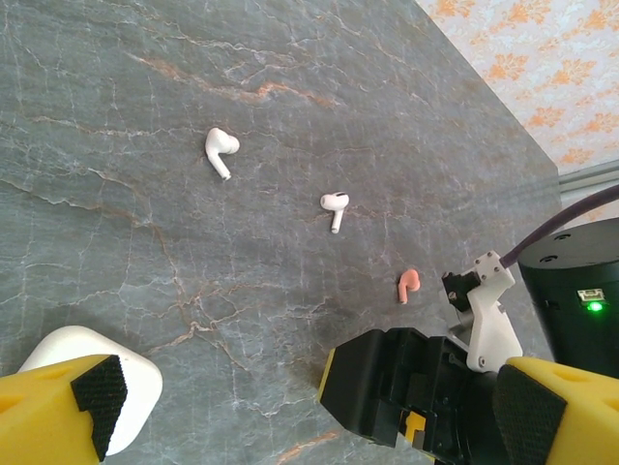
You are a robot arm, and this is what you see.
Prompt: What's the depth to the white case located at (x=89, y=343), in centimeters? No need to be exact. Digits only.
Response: 17

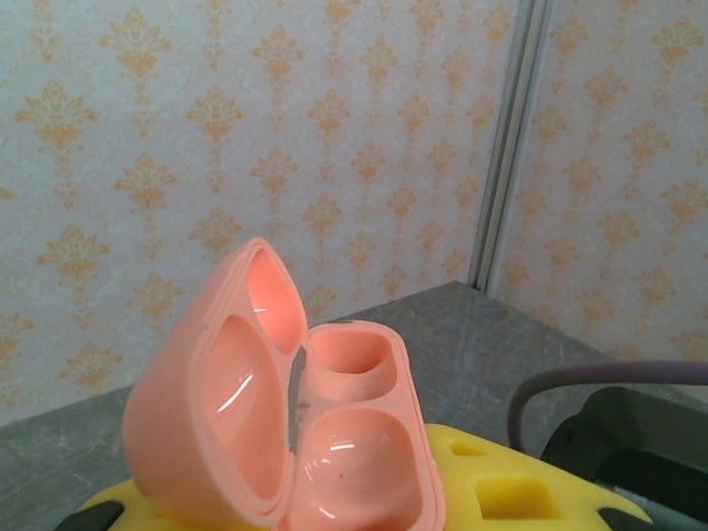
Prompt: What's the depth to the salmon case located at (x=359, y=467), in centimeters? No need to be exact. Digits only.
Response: 7

